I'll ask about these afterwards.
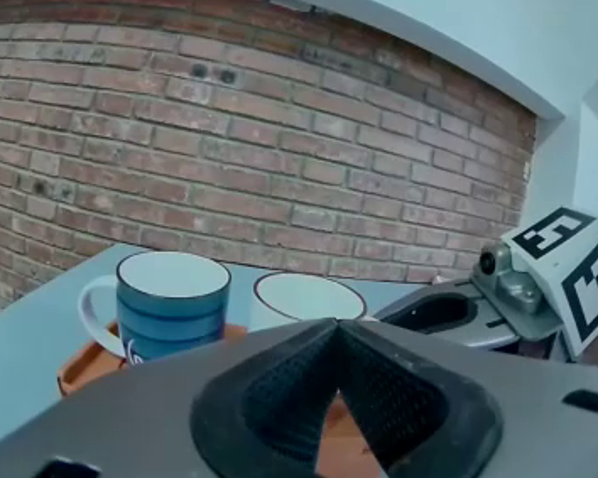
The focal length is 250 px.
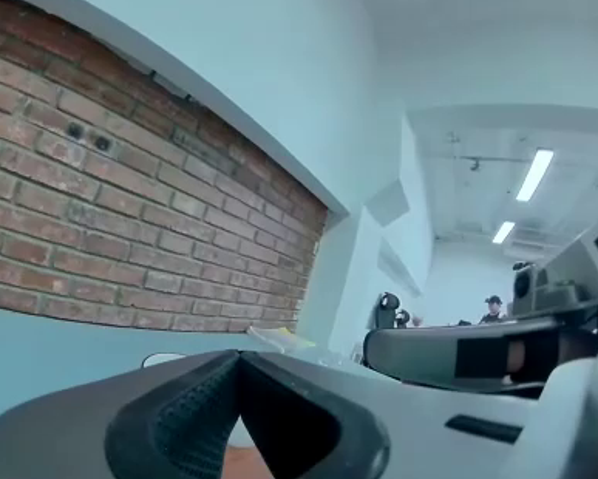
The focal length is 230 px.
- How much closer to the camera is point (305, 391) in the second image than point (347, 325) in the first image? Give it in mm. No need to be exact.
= 32
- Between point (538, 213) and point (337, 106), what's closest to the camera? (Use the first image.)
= point (337, 106)
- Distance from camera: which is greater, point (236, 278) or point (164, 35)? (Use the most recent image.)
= point (236, 278)
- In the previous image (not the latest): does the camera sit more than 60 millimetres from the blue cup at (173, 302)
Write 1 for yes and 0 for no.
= 1
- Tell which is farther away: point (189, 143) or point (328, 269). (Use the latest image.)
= point (328, 269)
